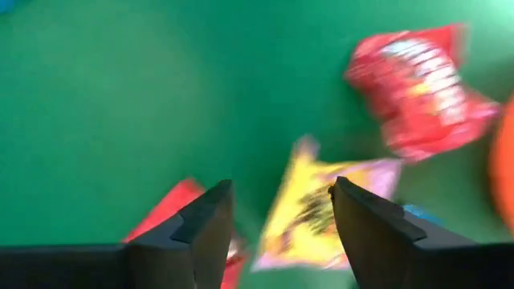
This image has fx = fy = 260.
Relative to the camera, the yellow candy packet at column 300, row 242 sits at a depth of 139 millimetres.
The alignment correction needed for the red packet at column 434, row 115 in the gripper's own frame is 73 millimetres right and 25 millimetres up.
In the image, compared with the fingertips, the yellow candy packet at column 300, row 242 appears lower.
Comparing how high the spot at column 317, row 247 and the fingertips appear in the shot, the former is lower.
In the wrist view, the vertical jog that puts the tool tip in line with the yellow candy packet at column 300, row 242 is 42 millimetres down.
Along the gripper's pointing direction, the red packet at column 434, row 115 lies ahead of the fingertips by 26 millimetres.
